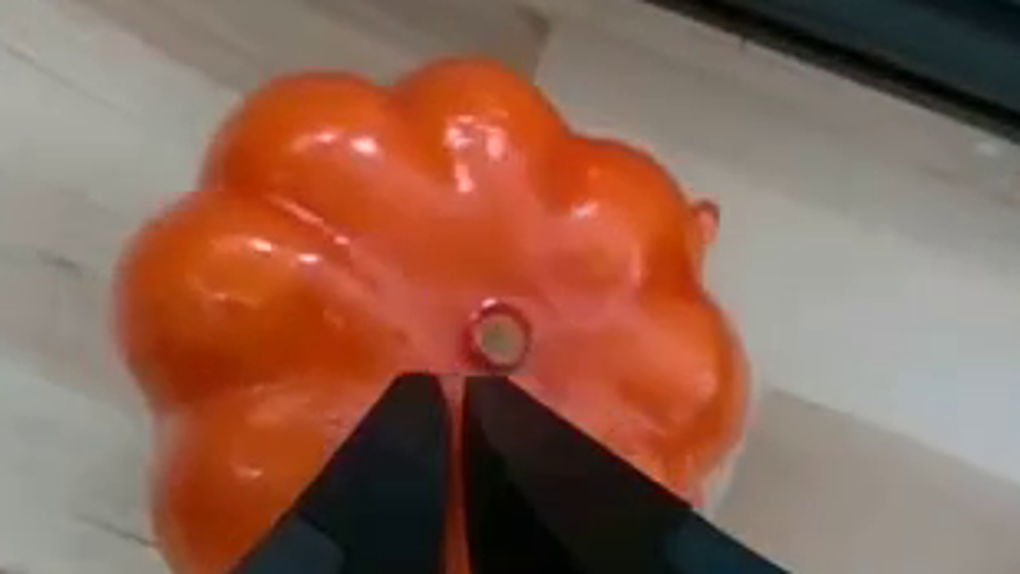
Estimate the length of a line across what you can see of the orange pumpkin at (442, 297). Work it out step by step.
Actual size ≈ 7.2 cm
Endpoints: (126, 354), (704, 250)
Size in the image = sqrt((704 - 126)^2 + (354 - 250)^2) = 587 px
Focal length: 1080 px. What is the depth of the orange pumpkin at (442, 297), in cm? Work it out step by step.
Depth = focal length * actual size / size in the image = 1080 * 7.2 / 587 = 13.2 cm
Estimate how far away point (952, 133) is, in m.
0.179
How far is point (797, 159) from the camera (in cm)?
17.9
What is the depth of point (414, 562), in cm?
6.8
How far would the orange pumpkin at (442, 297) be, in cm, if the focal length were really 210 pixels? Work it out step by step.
Depth = focal length * actual size / size in the image = 210 * 7.2 / 587 = 2.6 cm
